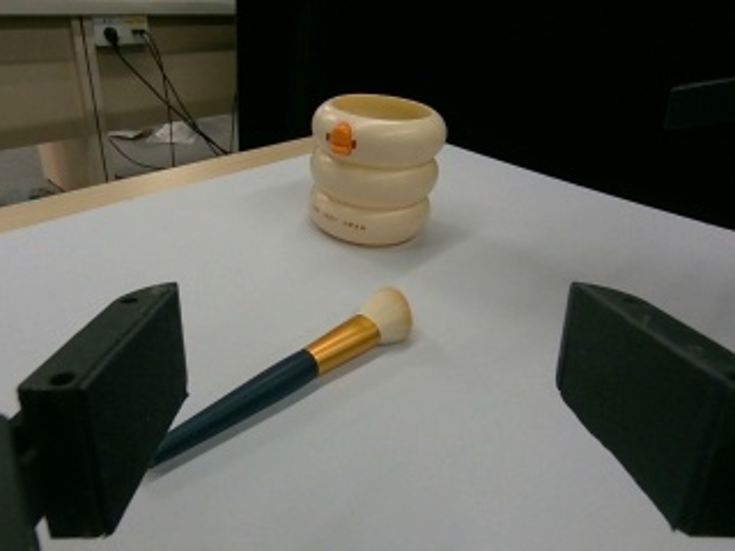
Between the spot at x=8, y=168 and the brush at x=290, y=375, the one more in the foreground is the brush at x=290, y=375.
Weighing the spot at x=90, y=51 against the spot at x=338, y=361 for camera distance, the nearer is the spot at x=338, y=361.
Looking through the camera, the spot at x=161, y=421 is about 8.5 cm away.
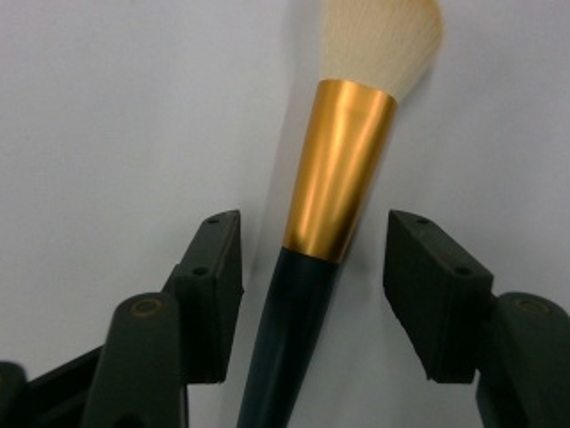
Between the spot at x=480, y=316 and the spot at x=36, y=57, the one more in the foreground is the spot at x=480, y=316.
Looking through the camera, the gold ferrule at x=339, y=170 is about 10.8 cm away.
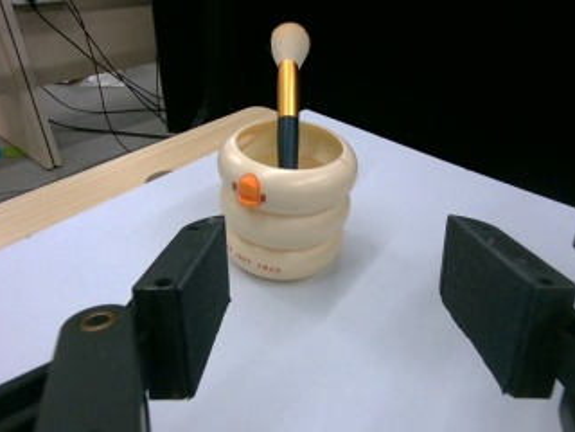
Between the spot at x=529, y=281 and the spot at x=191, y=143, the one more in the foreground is the spot at x=529, y=281.
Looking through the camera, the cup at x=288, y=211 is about 25.9 cm away.
